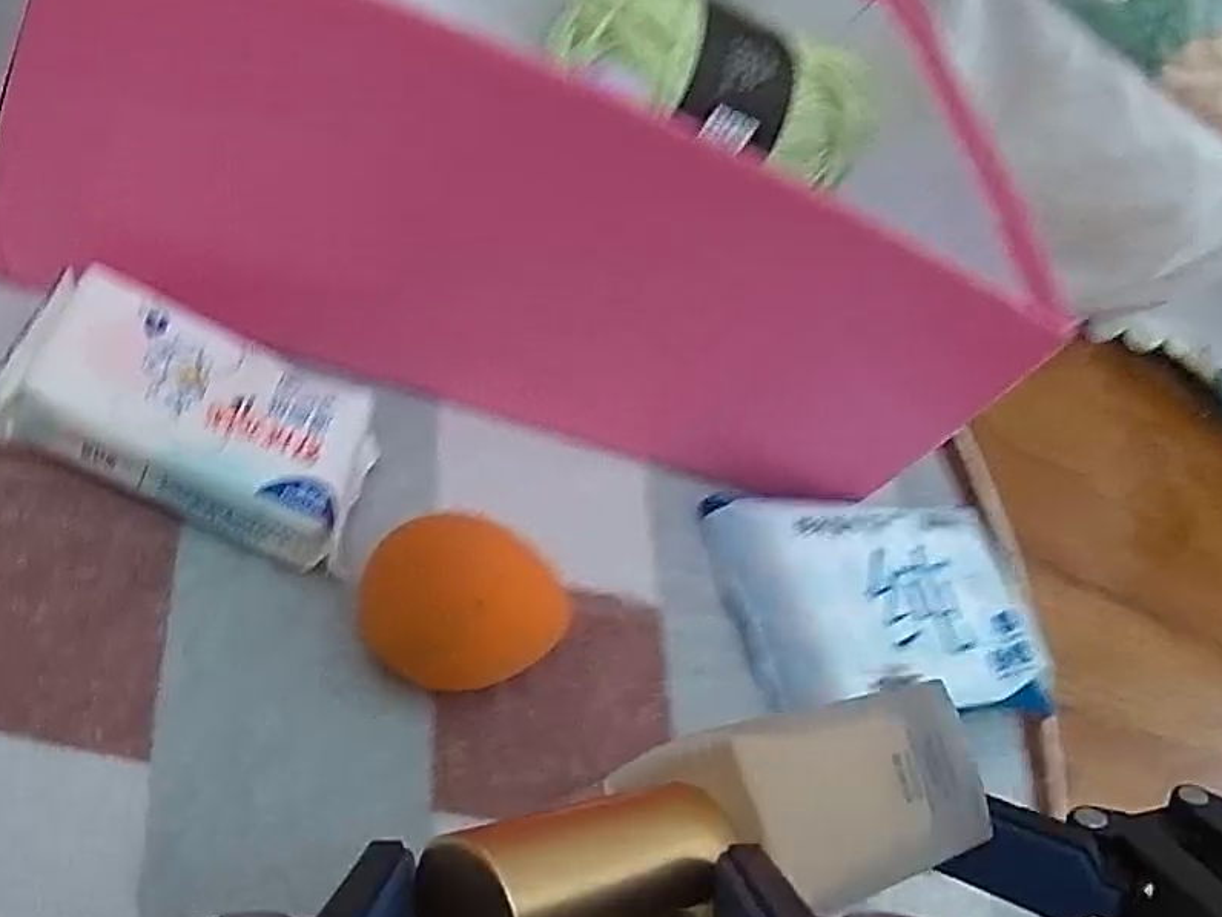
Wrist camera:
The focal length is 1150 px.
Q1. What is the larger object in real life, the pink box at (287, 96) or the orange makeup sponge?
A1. the pink box

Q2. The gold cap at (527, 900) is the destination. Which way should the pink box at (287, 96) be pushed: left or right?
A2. right

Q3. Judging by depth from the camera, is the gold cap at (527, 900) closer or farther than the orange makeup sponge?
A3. closer

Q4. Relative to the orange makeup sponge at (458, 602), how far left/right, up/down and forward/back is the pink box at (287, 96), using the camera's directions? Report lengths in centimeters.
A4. left 3.5 cm; up 10.5 cm; back 2.5 cm

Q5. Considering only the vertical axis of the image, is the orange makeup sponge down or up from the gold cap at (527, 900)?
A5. up

